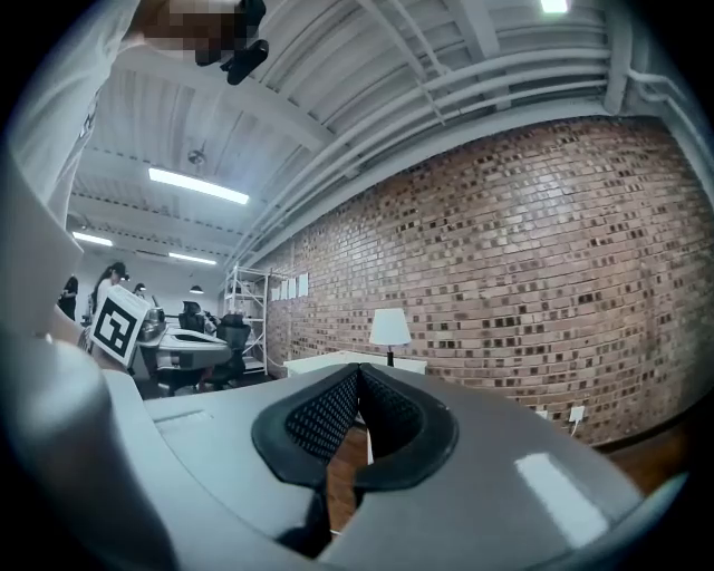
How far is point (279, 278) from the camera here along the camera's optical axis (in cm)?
263.3

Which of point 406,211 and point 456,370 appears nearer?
point 456,370

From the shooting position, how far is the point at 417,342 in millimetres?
1118

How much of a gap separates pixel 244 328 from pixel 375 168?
2498mm

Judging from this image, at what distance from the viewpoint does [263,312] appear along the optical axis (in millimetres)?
2790

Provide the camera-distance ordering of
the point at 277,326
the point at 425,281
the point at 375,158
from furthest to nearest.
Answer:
the point at 277,326
the point at 375,158
the point at 425,281

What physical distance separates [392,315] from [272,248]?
9.888ft

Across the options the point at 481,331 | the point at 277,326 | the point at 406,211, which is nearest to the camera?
the point at 481,331

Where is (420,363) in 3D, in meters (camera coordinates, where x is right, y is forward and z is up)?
(0.407, 1.041, -0.545)

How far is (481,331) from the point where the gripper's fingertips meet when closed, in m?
1.093

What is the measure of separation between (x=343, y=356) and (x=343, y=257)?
0.960m

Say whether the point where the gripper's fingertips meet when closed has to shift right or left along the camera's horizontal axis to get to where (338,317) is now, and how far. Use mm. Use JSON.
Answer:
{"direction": "left", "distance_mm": 204}

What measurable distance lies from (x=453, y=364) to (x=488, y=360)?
216mm

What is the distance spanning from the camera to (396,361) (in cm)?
112.0

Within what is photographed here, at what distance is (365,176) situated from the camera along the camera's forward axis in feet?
5.519

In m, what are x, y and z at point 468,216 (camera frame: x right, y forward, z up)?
(0.743, 1.001, 0.452)

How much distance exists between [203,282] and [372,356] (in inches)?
224.54

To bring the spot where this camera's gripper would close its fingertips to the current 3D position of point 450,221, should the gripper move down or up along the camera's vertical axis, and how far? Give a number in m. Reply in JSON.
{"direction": "up", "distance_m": 0.490}

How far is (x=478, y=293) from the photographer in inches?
36.05

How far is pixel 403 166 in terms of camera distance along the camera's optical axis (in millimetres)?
1385

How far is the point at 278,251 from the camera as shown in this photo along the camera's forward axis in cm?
283.0

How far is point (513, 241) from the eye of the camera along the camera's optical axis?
2.639 feet

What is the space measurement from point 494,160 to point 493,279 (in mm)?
907

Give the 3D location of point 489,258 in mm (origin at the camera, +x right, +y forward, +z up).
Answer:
(805, 895, 152)

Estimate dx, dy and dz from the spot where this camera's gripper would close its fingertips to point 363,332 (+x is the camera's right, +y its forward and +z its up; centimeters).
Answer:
(3.6, 132.2, -38.5)

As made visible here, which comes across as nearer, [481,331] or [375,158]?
[481,331]

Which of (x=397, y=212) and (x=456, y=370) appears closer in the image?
(x=456, y=370)
